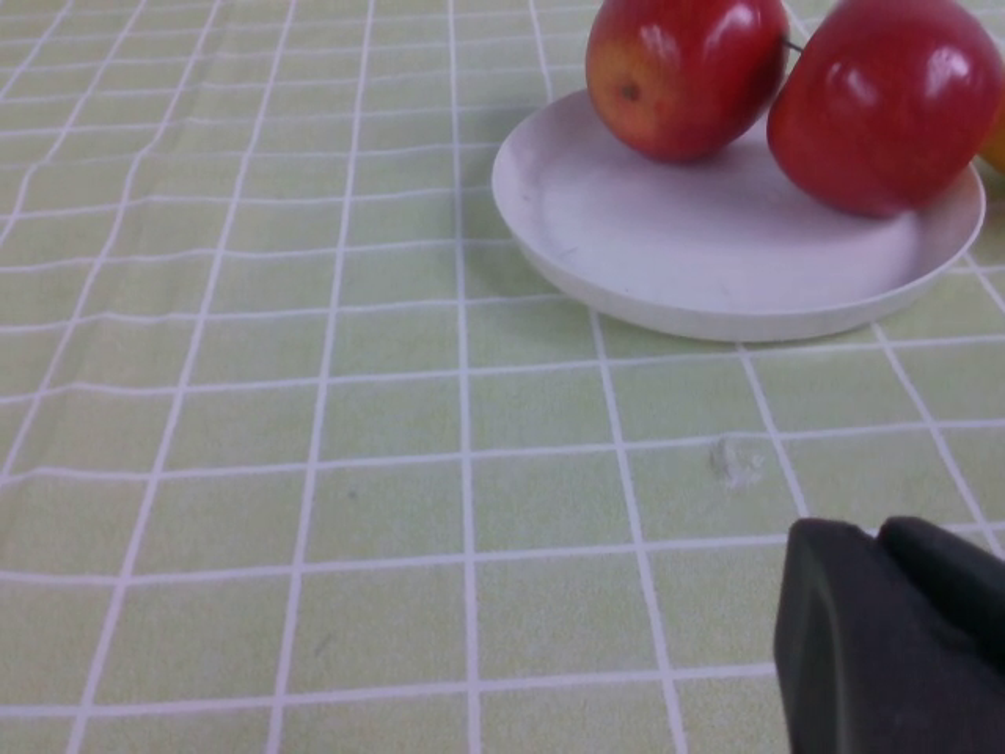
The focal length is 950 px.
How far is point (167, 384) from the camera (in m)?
0.329
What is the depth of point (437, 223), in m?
0.395
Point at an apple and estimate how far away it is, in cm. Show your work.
Location: (884, 109)
Opposite edges: (804, 49), (974, 155)
Span in pixels = sqrt((974 - 804)^2 + (155 - 49)^2) = 200 px
Physical span: about 7.0 cm
Distance from the camera = focal length * physical span / span in pixels = 950 * 7.0 / 200 = 33.2 cm
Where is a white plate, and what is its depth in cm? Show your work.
Location: (713, 250)
Opposite edges: (494, 191), (953, 263)
Span in pixels = sqrt((953 - 494)^2 + (263 - 191)^2) = 465 px
Physical span: about 16.9 cm
Distance from the camera = focal length * physical span / span in pixels = 950 * 16.9 / 465 = 34.5 cm
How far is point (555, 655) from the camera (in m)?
0.242
